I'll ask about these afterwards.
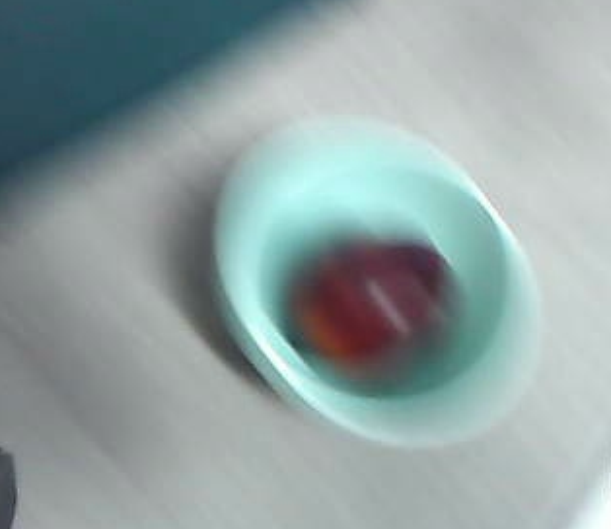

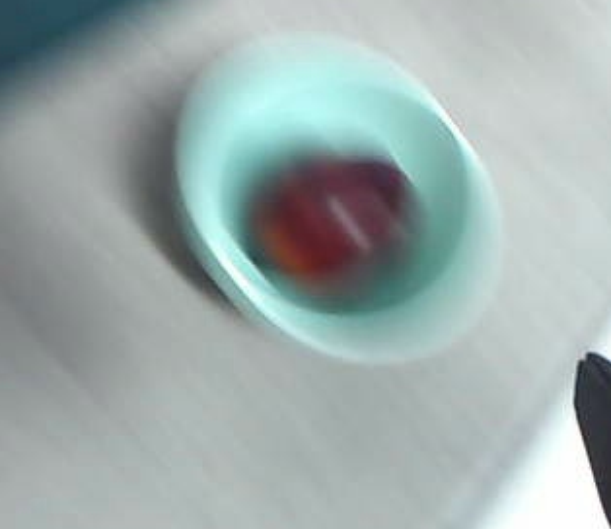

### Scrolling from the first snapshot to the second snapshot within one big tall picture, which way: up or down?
down

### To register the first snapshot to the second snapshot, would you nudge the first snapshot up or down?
up

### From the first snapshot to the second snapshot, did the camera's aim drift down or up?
down

